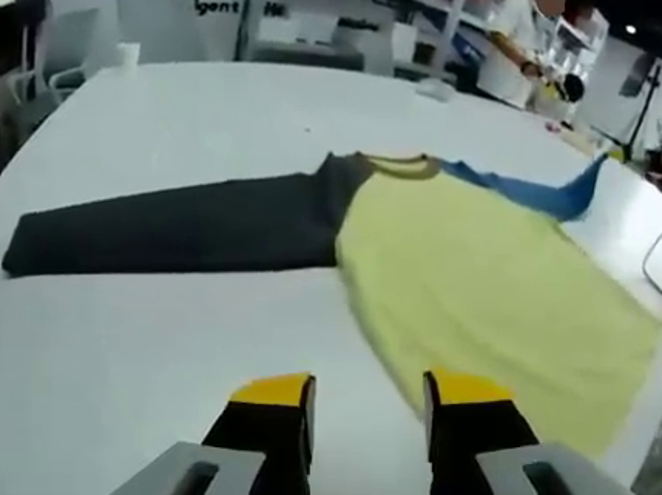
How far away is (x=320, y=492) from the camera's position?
0.13 m

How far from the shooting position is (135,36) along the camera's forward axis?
72.4 cm

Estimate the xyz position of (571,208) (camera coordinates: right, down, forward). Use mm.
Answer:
(408, -61, 447)

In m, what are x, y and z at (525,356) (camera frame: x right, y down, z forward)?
(0.150, 0.090, 0.216)

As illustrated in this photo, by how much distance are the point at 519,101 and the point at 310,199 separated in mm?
1615

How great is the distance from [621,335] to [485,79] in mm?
1601

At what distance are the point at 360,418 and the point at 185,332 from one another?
0.391ft

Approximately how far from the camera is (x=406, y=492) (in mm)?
136

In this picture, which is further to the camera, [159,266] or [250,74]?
[250,74]

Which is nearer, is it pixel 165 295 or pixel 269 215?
pixel 165 295

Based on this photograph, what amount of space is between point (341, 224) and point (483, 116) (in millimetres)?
888

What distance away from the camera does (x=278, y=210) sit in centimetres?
30.7

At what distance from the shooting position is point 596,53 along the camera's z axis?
3035 mm

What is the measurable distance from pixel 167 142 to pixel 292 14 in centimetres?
207.6

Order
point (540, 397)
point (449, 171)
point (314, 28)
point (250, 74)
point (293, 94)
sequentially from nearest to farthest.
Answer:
point (540, 397)
point (449, 171)
point (293, 94)
point (250, 74)
point (314, 28)

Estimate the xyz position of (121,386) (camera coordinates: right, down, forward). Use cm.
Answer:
(-12.7, 8.3, 15.2)

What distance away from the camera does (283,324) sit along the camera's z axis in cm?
21.4

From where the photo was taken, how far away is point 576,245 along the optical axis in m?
0.37

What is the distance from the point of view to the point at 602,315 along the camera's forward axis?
26.3cm

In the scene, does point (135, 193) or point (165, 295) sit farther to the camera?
point (135, 193)

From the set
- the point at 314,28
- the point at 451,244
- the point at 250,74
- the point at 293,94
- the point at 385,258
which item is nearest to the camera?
the point at 385,258

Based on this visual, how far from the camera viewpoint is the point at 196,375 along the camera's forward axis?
0.565 feet

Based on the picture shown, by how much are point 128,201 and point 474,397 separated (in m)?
0.32
